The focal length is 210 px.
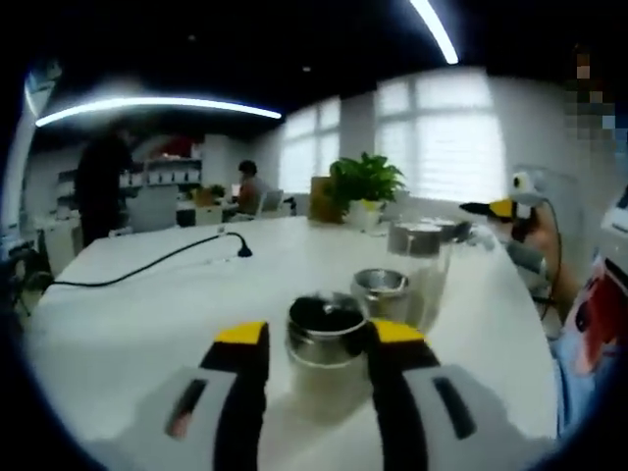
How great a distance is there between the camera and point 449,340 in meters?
0.17

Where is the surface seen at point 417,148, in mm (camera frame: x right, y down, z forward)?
(1203, -1044, 2172)

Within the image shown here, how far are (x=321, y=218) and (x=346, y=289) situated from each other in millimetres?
814

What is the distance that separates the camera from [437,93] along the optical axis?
180.8cm

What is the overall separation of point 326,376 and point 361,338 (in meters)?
0.03

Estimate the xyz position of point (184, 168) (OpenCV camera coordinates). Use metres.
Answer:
(-3.166, -1.525, 3.877)

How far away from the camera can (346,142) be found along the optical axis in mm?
2945

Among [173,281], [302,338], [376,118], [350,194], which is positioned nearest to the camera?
[302,338]

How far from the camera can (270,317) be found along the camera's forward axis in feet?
0.76

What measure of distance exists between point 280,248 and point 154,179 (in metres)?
4.73

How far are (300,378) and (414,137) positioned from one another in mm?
2716

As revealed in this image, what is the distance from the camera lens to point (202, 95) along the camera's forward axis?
2.53 m

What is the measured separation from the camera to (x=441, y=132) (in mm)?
1913

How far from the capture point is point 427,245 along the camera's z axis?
0.16 metres

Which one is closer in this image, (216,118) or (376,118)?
(376,118)

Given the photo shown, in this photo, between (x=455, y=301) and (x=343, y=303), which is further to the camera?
(x=455, y=301)

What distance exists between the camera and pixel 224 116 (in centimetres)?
389.4

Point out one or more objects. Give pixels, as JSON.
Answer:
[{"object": "white table", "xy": [147, 324]}]
